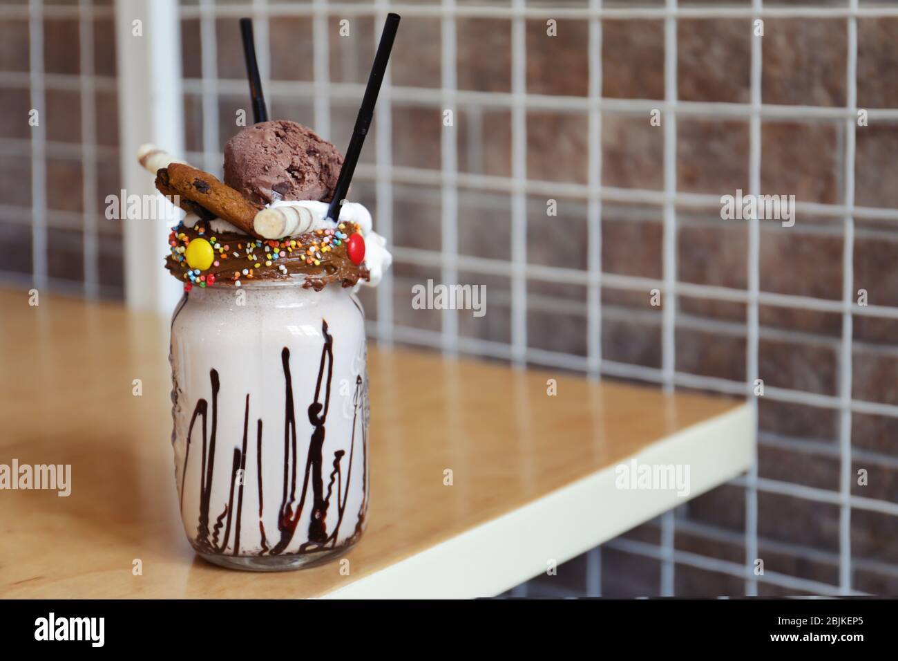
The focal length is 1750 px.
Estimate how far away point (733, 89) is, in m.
1.036
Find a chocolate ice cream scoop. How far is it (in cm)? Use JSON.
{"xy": [281, 163], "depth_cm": 75.3}
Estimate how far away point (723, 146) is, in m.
1.050
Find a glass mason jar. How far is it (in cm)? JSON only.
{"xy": [269, 422], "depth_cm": 75.1}
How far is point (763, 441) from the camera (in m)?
1.072
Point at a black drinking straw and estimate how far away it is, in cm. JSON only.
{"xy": [364, 114], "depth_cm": 76.2}
